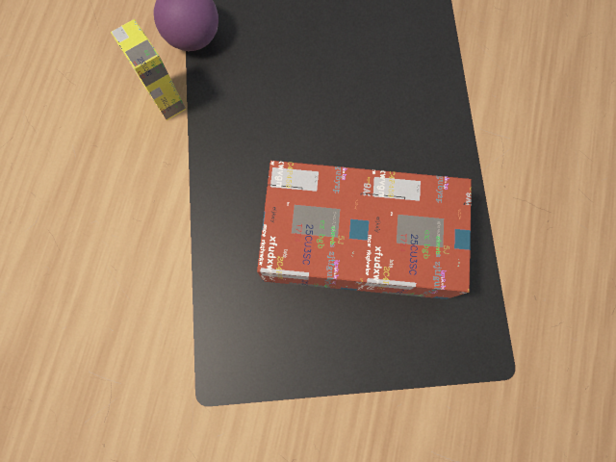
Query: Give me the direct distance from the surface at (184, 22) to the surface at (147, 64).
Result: approximately 7.3cm
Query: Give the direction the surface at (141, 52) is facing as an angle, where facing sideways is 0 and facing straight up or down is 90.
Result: approximately 90 degrees
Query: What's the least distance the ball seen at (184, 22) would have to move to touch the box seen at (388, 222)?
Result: approximately 14.1cm
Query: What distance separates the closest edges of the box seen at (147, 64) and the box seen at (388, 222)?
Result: approximately 11.1cm
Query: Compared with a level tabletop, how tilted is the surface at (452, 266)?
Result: approximately 0 degrees
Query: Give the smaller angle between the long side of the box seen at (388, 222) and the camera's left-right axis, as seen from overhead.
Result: approximately 5 degrees
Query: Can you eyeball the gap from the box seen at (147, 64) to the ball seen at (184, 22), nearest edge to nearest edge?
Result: approximately 2.2cm
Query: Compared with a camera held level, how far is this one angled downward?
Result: approximately 77 degrees
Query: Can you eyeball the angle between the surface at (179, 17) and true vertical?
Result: approximately 52 degrees
